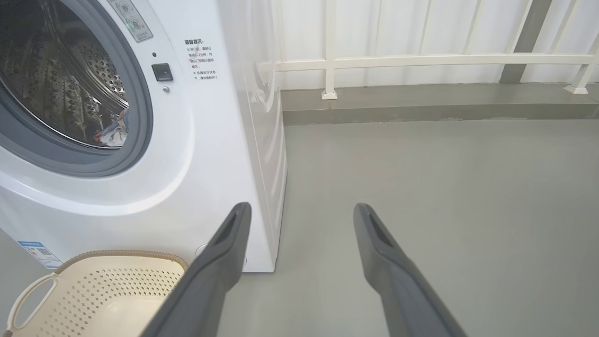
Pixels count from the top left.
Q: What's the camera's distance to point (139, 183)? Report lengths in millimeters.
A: Point (139, 183) sits about 424 mm away.
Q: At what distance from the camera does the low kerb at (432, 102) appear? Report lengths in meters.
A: It's roughly 1.023 m from the lens.
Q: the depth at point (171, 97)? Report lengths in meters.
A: About 0.333 m from the camera.
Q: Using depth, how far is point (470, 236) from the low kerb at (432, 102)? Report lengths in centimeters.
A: Estimated: 61.1 cm.
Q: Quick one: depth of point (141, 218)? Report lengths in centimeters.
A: 45.0 cm or so.
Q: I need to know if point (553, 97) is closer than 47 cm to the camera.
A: No
